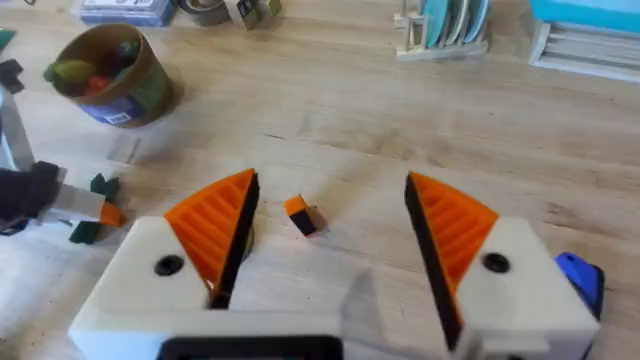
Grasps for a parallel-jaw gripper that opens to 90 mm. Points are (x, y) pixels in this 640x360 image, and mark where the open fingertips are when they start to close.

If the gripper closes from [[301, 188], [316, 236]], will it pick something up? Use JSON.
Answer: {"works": true}

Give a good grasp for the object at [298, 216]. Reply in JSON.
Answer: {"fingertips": [[282, 221], [318, 207]]}

